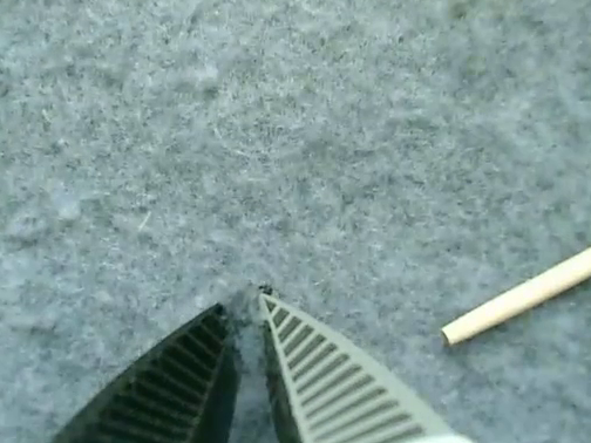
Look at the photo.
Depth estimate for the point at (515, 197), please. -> 5 in
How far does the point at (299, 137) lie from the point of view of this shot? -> 5 in
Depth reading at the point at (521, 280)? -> 5 in
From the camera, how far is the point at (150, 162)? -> 5 in
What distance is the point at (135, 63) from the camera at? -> 5 in
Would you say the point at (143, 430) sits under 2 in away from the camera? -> no
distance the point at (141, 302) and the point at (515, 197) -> 4 in
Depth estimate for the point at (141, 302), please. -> 5 in
